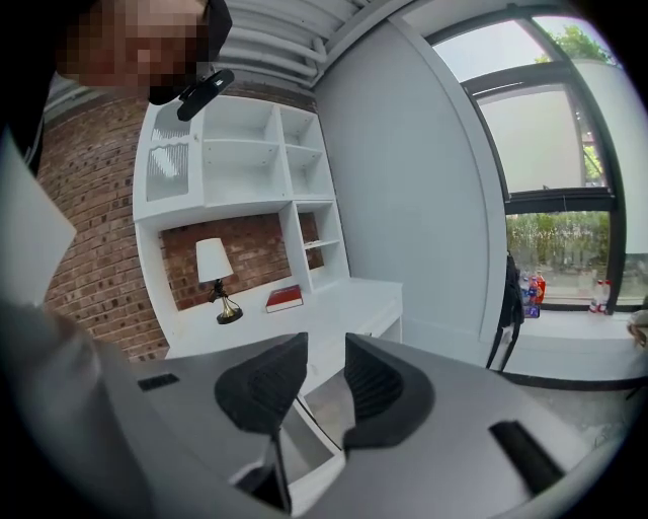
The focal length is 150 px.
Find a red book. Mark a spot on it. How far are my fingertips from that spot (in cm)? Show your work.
Where the fingertips would meet: at (317, 332), depth ≈ 10.7 cm
Red book: at (285, 298), depth ≈ 72.5 cm
Forward = object depth − fingertip depth = 72.5 − 10.7 = 61.8 cm
Right of the fingertips ≈ -19.7 cm
Down from the fingertips ≈ 13.6 cm
Distance = √(forward² + right² + down²) = √(61.8² + (-19.7)² + 13.6²) = 66.3 cm
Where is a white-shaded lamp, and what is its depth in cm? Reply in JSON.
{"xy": [215, 268], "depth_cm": 57.0}
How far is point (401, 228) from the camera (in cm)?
91.8
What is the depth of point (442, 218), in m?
0.715
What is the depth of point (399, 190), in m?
0.863
